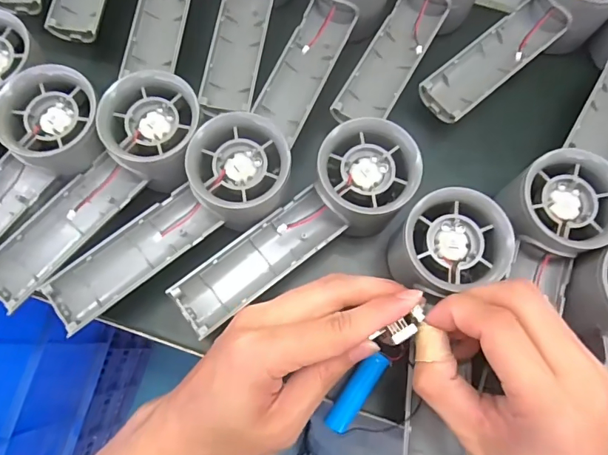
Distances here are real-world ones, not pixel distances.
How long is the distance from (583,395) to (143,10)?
33.3 cm

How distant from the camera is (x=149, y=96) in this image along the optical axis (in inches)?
10.43

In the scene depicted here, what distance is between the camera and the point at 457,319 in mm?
203

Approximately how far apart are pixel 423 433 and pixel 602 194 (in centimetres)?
16.6

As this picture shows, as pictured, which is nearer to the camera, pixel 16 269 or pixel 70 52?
pixel 16 269

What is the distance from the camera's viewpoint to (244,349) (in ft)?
0.665

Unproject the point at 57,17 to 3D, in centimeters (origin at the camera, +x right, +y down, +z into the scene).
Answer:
(-16.7, -14.2, 30.2)

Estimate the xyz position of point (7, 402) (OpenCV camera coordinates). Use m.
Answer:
(-0.325, 0.192, 0.489)

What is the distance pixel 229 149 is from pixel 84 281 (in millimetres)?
115

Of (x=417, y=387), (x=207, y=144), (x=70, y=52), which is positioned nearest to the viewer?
(x=417, y=387)

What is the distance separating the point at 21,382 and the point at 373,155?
0.481m

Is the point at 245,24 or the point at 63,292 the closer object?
the point at 63,292

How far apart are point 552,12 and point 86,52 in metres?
0.333

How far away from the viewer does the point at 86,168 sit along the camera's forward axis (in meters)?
0.270

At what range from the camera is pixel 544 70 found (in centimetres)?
33.4

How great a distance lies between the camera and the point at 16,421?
49.9 cm

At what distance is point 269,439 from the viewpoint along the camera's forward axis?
8.42 inches

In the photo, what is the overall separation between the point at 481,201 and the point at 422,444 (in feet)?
0.442

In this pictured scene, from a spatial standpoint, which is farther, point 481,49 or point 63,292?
point 481,49

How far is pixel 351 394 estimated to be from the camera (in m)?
0.257

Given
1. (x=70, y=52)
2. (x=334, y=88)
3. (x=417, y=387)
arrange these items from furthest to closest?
(x=70, y=52) → (x=334, y=88) → (x=417, y=387)

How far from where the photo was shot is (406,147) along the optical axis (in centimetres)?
25.4

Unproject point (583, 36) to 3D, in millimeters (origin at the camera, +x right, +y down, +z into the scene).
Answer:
(196, -134, 312)
